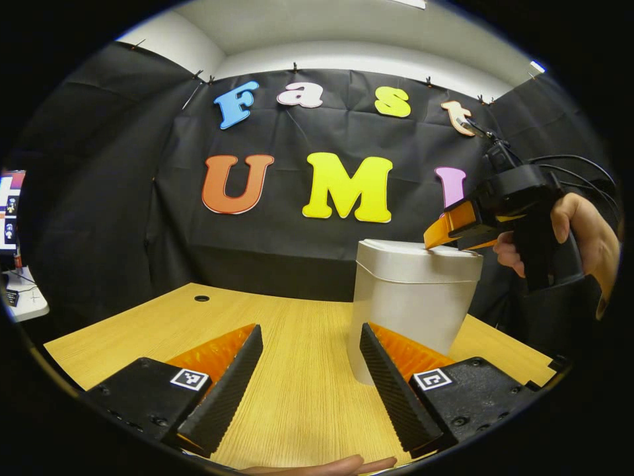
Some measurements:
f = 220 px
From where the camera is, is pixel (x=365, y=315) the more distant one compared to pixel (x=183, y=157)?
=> no
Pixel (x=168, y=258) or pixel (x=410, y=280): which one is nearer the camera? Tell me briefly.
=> Of pixel (x=168, y=258) and pixel (x=410, y=280), the lower depth value goes to pixel (x=410, y=280).
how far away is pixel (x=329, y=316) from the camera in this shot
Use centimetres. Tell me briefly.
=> The depth of pixel (x=329, y=316) is 59.3 cm.
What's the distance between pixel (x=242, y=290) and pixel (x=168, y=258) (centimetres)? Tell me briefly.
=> Pixel (x=242, y=290) and pixel (x=168, y=258) sit about 38.9 cm from each other.
